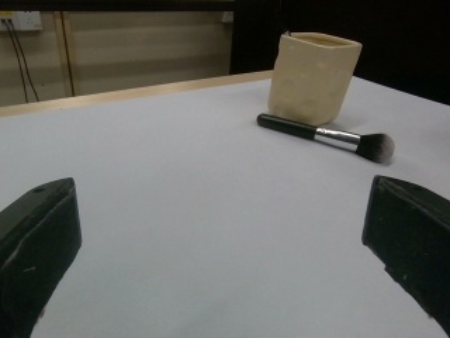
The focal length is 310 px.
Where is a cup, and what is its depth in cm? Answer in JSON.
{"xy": [318, 57], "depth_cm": 35.9}
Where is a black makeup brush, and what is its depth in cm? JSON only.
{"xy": [371, 145], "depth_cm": 35.0}
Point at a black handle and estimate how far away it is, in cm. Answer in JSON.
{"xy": [293, 128], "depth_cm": 39.2}
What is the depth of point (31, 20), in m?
1.23
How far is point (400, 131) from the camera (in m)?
0.43
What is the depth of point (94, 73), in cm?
150.9
